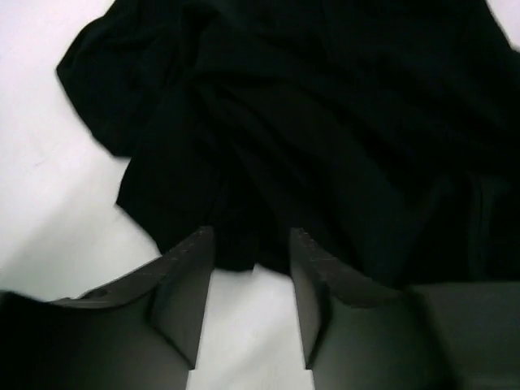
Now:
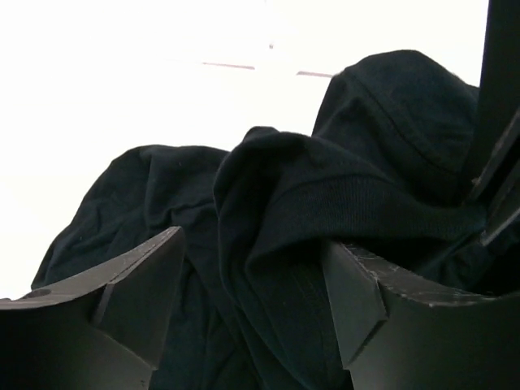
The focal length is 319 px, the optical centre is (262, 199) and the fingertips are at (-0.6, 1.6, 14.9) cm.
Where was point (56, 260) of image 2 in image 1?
[86, 48]
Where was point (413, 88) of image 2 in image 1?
out of view
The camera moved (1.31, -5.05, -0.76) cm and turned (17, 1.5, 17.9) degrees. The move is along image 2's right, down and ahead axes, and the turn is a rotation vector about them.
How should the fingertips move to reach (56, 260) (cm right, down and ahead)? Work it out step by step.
Same point in image 1: (86, 48)
Lens distortion: small
Corrected for the turn = (86, 48) rotated by (-17, -1.5, -17.9) degrees = (65, 207)
Parallax in y = 207 - 260 = -53 px
Pixels from centre = 207 - 199 = 8 px
Depth = (focal length * move down - pixels from centre * move ahead) / parallax = (319 * (-5.05) - 8 * (-0.76)) / (-53) = (-1610.95 - (-6.08)) / (-53) = -1604.87 / (-53) = 30.3 cm
Right of the camera ≈ -19.9 cm
Down from the camera ≈ 5.8 cm
Offset = (right, down, depth) - fingertips = (-19.9, 5.8, 30.3) - (-0.6, 1.6, 14.9) = (-19.3, 4.2, 15.4) cm
If I closed now, would that point be between the fingertips? no
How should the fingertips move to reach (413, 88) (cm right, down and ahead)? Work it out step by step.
Same point in image 1: out of view, so can't triangulate
Estimated depth ≈ 14.1 cm
Right of the camera ≈ 6.8 cm
Down from the camera ≈ -5.0 cm
Offset = (right, down, depth) - fingertips = (6.8, -5.0, 14.1) - (-0.6, 1.6, 14.9) = (7.4, -6.6, -0.8) cm
If I closed now, would that point be between the fingertips? no
